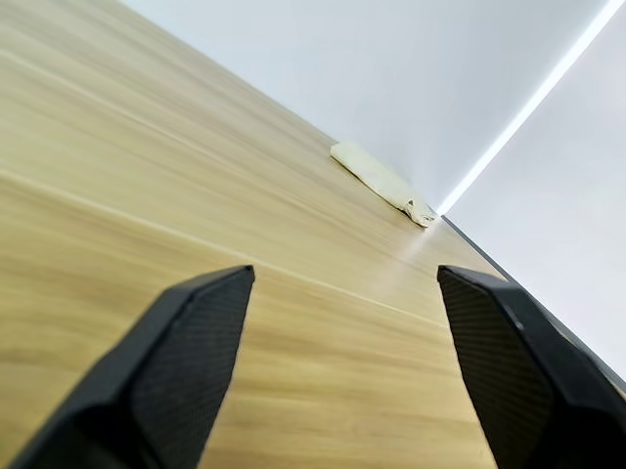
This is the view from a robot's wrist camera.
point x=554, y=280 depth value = 25 inches
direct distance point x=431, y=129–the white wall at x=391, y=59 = 8 inches
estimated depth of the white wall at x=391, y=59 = 25 inches
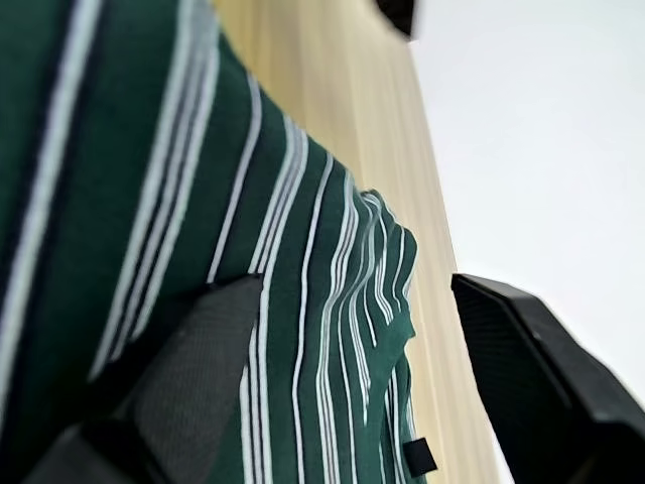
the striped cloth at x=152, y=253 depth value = 3 inches
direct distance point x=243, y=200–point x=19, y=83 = 2 inches
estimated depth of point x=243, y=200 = 4 inches
